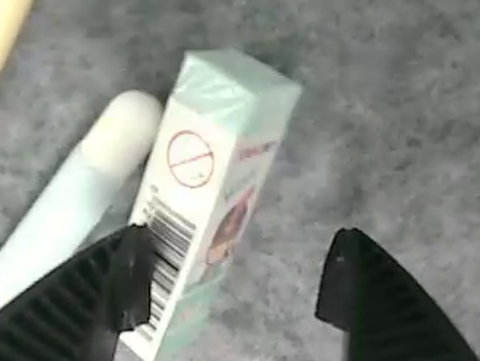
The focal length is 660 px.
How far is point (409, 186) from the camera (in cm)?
13.1
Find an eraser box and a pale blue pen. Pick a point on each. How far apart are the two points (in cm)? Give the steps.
Eraser box: at (212, 186), depth ~ 10.8 cm
Pale blue pen: at (66, 214), depth ~ 12.5 cm
Gap across the image ~ 2.8 cm
Depth gap = 12.5 - 10.8 = 1.7 cm
Total distance = sqrt(gap across the image**2 + depth gap**2) = sqrt(2.8**2 + 1.7**2) = 3.3 cm
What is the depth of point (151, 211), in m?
0.119
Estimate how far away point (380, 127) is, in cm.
12.6
